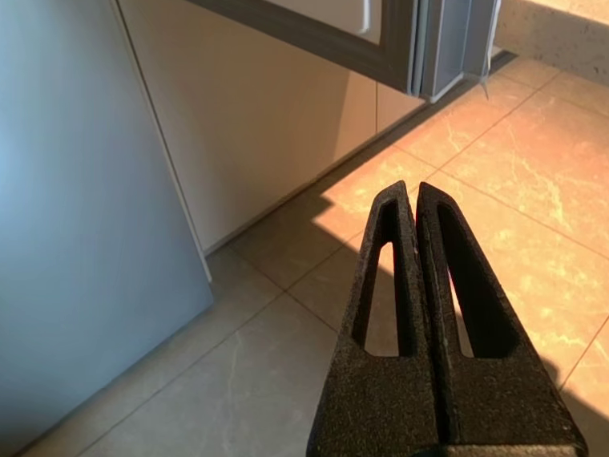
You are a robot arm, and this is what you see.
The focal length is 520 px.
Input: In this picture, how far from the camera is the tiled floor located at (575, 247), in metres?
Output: 1.227 metres.
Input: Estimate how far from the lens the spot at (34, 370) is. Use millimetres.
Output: 948 millimetres.
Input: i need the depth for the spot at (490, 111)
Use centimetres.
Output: 165.6 centimetres.
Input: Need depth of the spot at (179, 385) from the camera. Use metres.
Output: 1.100 metres.
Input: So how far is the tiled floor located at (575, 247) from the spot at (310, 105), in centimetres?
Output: 74.1 centimetres.
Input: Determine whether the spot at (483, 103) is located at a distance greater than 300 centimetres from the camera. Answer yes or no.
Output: No.
